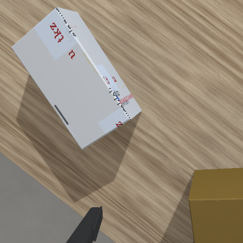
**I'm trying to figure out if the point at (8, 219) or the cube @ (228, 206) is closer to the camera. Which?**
The cube @ (228, 206), I think.

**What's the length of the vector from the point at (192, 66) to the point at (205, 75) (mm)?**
It's about 9mm.

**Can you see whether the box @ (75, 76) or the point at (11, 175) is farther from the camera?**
Probably the point at (11, 175).

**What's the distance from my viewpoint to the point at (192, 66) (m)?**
0.155m.

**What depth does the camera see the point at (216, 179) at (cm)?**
Approximately 15.0cm.

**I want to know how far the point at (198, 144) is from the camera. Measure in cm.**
Approximately 16.5cm.

